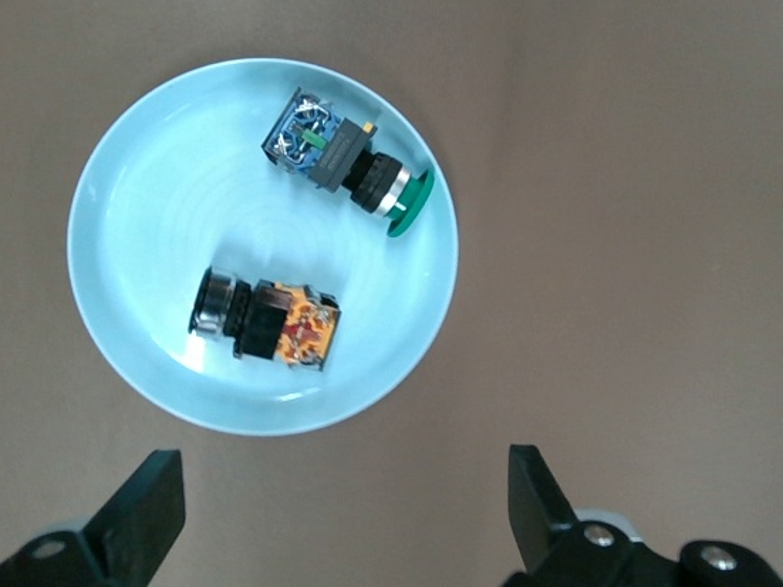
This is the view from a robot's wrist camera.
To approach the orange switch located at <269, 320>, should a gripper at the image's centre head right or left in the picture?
Left
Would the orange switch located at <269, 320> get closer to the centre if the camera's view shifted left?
Yes
